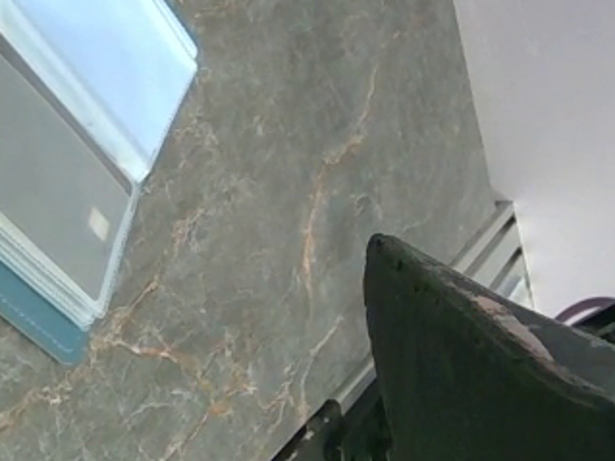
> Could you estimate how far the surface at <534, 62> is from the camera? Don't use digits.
Seventy-four centimetres
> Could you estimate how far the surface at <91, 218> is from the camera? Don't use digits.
Twenty-nine centimetres
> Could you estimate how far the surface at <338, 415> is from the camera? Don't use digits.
Forty-seven centimetres
